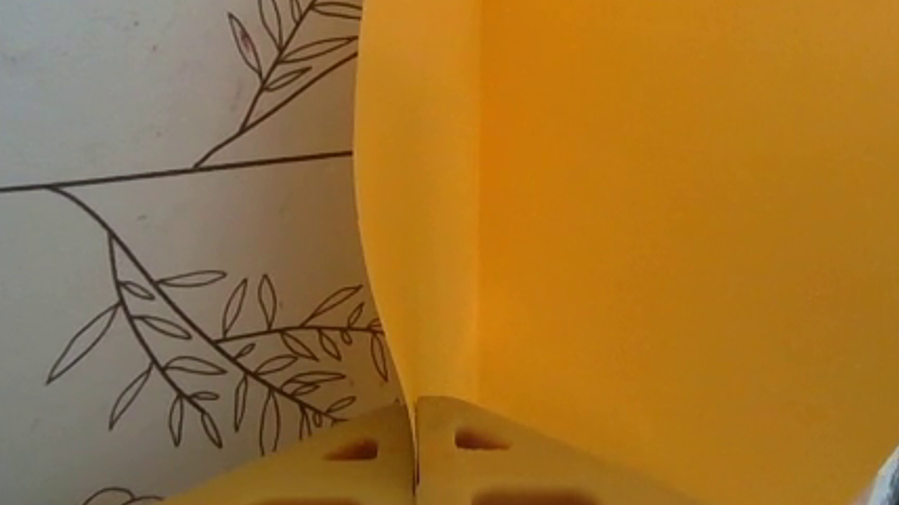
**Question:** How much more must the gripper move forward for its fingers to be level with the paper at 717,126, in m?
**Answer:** 0.015

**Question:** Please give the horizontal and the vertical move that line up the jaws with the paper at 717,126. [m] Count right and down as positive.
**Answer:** 0.034, -0.033

